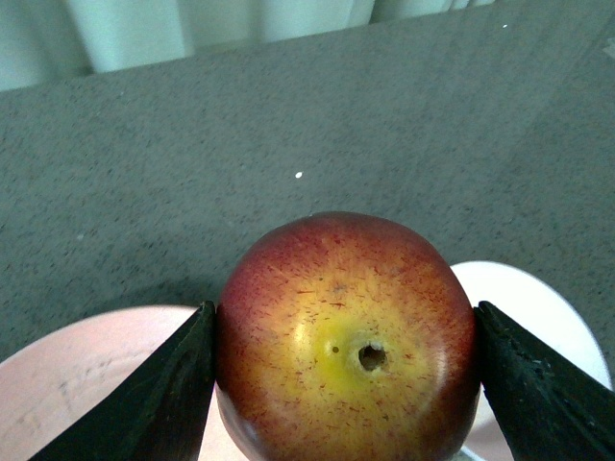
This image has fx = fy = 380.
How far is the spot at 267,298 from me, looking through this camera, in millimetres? 88 millimetres or so.
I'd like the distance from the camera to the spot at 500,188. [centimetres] About 34.6 centimetres from the camera.
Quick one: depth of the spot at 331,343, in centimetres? That's 8.3 centimetres.
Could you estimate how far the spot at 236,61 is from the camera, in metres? The depth is 0.402 metres.
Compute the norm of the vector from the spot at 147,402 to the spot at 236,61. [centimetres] Straight line: 40.0 centimetres.
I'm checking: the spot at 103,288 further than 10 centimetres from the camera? yes
